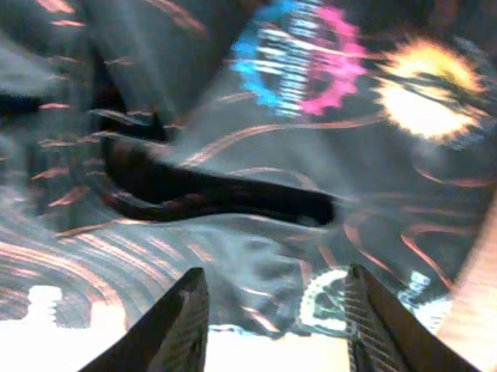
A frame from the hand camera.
- If the image were mirrored left to right before planning, on which side, left or right, would the sun emblem appear?
[A] right
[B] left
- [B] left
- If this photo were rotated 180 degrees, which side would the sun emblem be on, left or right?
[A] left
[B] right
- [A] left
